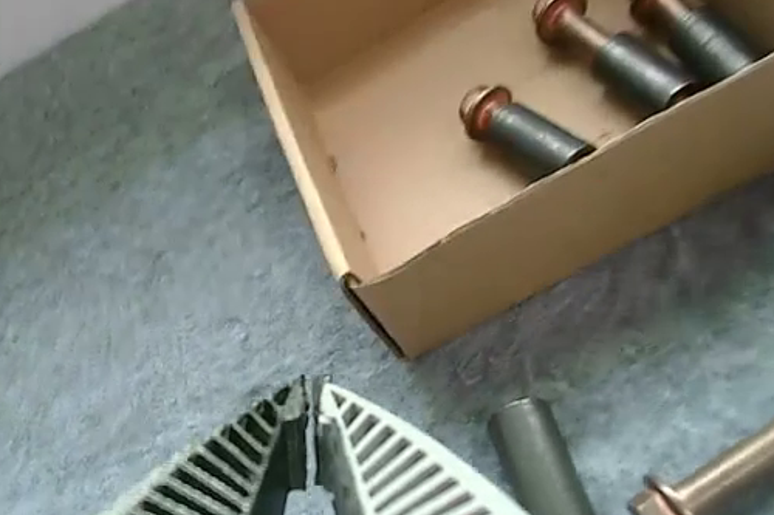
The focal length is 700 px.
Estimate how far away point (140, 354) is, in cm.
28.2
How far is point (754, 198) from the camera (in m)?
0.203
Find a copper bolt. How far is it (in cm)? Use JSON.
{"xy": [742, 467], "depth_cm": 16.5}
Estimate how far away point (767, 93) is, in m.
0.176
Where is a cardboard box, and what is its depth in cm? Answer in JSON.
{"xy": [534, 249], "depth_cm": 19.9}
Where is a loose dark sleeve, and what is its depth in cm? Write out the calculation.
Pixel: (544, 467)
Edges: (510, 483), (570, 457)
Size in pixels = √((570 − 510)² + (483 − 457)²) = 65 px
Physical size ≈ 1.7 cm
Depth = focal length × physical size ÷ size in pixels = 700 × 1.7 ÷ 65 = 18.3 cm
